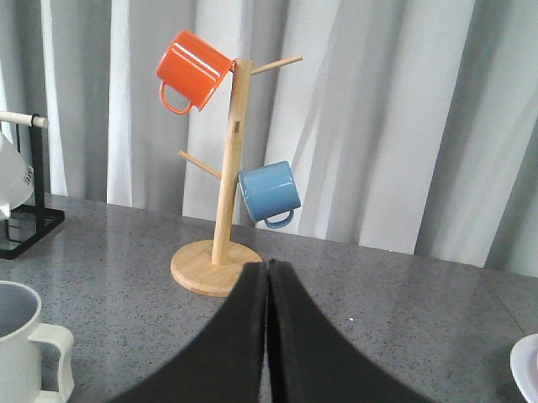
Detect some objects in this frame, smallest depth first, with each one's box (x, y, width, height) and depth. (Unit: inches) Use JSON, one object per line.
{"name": "white mug", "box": [0, 281, 74, 122], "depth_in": 11.9}
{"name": "orange mug", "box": [156, 29, 78, 85], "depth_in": 18.1}
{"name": "blue mug", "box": [239, 161, 62, 68], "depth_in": 20.4}
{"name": "white mug", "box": [0, 132, 34, 88], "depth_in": 20.5}
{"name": "wooden mug tree", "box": [171, 55, 131, 241], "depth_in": 22.2}
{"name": "black metal rack", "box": [0, 115, 65, 144], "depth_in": 24.3}

